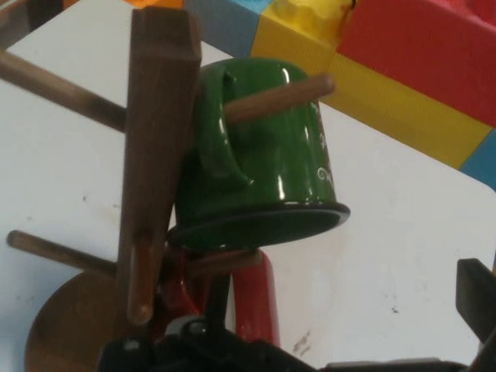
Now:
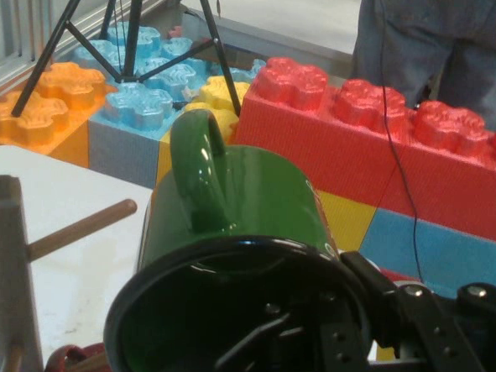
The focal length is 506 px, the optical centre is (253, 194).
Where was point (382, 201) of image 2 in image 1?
out of view
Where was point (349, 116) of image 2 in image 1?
[491, 13]
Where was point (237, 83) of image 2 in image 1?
out of view
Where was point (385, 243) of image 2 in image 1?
[490, 168]
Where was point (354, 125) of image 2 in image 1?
[494, 26]
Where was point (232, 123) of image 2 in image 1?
[344, 3]
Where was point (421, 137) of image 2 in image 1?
out of view
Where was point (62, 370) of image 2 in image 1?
[183, 264]
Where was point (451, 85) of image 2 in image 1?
out of view
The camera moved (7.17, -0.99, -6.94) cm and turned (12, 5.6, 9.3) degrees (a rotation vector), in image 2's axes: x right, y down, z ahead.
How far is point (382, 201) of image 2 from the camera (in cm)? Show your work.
Same point in image 1: out of view, so can't triangulate
Estimated depth ~ 97.7 cm
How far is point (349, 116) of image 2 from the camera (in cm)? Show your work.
Same point in image 1: (491, 13)
Lens distortion: small
Corrected for the turn = (491, 13) rotated by (-12, -5.6, -9.3) degrees = (401, 101)
Shift in x = 401 - 349 = 52 px
Pixels from centre = 401 - 253 = 148 px
Depth = (focal length * move right - pixels from centre * move ahead) / shift = (506 * 7.17 - 148 * (-6.94)) / 52 = (3628.02 - (-1027.12)) / 52 = 4655.14 / 52 = 89.5 cm
